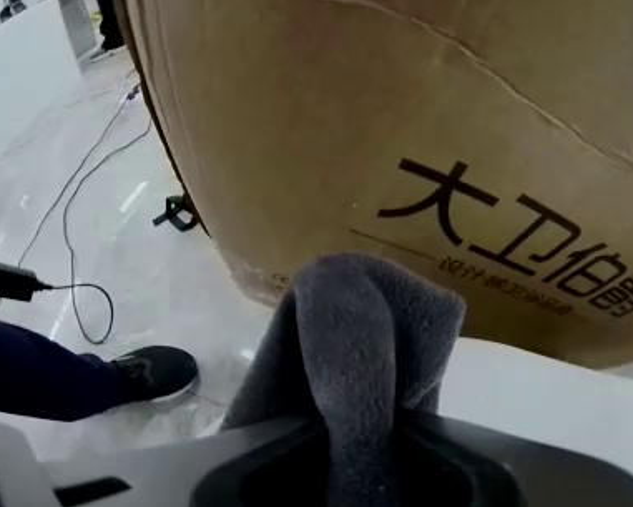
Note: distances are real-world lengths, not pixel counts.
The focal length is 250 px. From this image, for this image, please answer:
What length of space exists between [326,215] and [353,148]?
0.076 metres

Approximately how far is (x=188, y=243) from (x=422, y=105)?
0.626 meters

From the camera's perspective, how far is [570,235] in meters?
0.144

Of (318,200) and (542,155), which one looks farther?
(318,200)

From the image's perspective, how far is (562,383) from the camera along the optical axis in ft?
0.354

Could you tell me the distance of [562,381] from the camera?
0.355 feet

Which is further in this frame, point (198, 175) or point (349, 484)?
point (198, 175)

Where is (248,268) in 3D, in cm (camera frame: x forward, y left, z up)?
(41.0, 11.1, -2.3)

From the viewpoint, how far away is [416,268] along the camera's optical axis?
0.819 ft

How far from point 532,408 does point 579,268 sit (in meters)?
0.151

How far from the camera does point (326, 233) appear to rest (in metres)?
0.258

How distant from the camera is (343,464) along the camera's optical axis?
0.242ft

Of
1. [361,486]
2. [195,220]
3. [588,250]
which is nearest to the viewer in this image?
[361,486]

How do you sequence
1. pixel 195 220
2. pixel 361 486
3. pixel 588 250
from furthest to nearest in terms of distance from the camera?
pixel 195 220
pixel 588 250
pixel 361 486

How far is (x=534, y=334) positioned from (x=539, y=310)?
0.250 ft

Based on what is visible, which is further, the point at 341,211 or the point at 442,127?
the point at 341,211

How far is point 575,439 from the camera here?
0.300ft

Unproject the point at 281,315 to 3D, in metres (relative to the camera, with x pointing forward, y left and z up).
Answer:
(0.109, 0.016, -0.027)

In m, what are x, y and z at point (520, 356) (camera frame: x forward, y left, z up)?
(0.117, -0.127, -0.062)

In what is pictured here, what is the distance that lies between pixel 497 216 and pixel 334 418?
0.183 meters

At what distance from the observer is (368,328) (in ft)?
0.304

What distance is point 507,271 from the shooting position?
203mm

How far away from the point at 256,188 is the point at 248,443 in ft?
0.702
